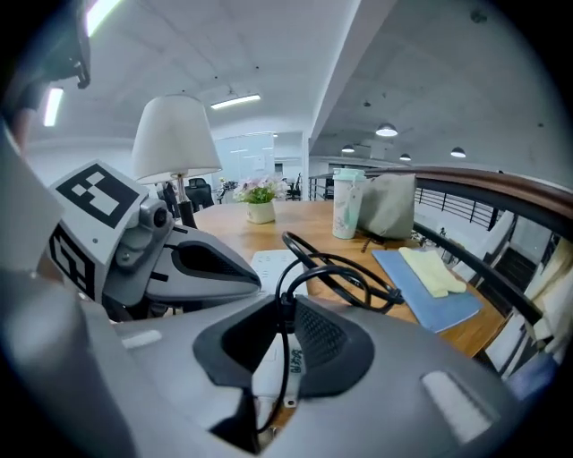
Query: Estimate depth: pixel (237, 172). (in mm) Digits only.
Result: 3803
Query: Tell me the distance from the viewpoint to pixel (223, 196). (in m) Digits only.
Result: 2.791
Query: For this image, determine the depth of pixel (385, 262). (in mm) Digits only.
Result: 237
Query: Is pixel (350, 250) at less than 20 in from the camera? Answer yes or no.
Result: Yes
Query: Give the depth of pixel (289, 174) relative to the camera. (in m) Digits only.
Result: 4.360
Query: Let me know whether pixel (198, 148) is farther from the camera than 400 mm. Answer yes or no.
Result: No
